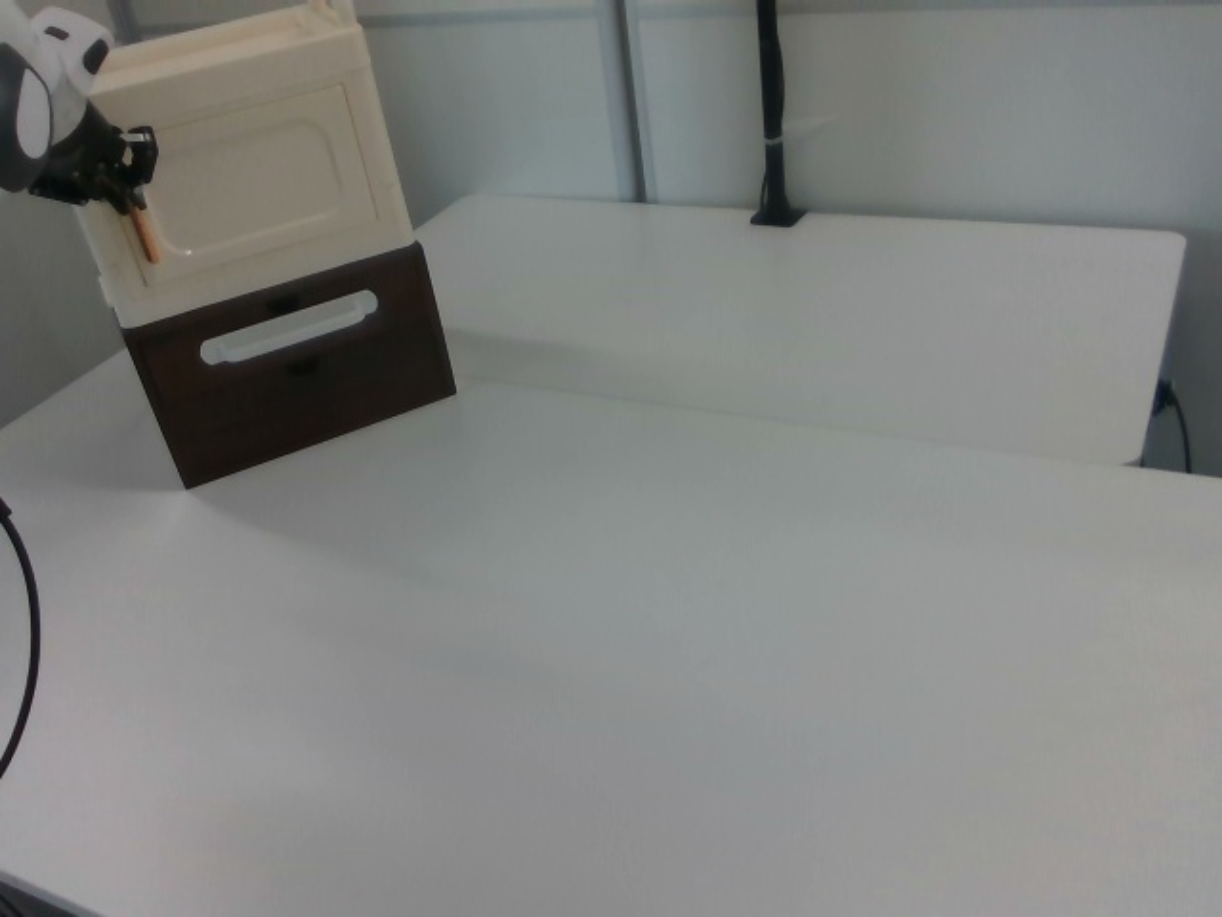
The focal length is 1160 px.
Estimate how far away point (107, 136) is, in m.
1.087
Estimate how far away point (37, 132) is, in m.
0.923
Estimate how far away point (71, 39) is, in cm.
101.8
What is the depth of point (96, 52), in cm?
103.0
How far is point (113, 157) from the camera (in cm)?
112.0
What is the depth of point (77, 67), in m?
1.012
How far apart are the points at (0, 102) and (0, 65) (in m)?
0.033
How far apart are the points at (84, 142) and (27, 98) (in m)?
0.150
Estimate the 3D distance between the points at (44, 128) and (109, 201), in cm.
25.4
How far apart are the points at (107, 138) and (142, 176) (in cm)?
7.5
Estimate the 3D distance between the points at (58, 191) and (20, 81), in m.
0.253
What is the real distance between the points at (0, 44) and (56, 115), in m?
0.101
